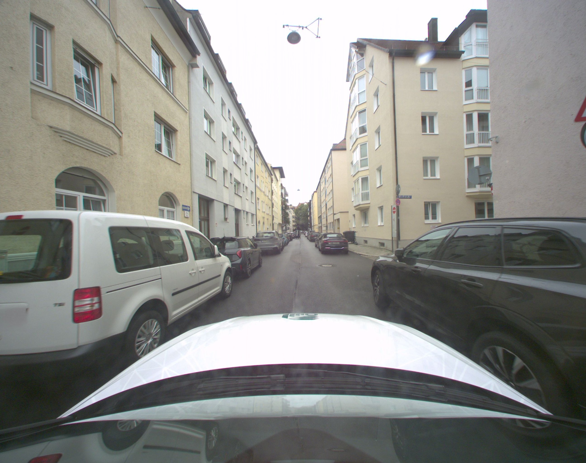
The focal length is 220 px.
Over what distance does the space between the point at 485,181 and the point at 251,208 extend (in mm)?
22419

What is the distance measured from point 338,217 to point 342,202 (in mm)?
4819

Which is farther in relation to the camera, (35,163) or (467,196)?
(467,196)

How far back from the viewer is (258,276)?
296 inches

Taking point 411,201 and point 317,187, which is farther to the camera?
point 317,187

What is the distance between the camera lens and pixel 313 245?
84.2 ft

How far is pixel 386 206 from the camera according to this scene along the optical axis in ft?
47.9

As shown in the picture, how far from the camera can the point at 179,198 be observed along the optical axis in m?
10.9

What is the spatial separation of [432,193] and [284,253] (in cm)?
1038

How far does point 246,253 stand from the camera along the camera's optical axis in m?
7.29

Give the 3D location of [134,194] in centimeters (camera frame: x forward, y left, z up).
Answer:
(791, 586, 126)

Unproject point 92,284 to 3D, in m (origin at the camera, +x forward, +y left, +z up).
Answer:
(2.10, 1.96, -0.51)

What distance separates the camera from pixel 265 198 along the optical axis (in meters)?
37.7

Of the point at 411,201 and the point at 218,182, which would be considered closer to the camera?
the point at 411,201

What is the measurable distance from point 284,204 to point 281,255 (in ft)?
195

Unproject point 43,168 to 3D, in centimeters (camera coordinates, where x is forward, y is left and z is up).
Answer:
(511, 590, 142)

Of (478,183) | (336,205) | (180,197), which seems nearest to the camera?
(478,183)

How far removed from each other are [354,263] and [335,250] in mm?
4890

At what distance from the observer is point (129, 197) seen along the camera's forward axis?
7.68m

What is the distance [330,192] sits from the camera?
39.6m

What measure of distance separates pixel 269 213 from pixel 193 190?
3271cm

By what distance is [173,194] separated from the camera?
10.5m

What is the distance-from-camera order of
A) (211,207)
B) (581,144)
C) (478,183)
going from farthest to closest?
(211,207) → (478,183) → (581,144)
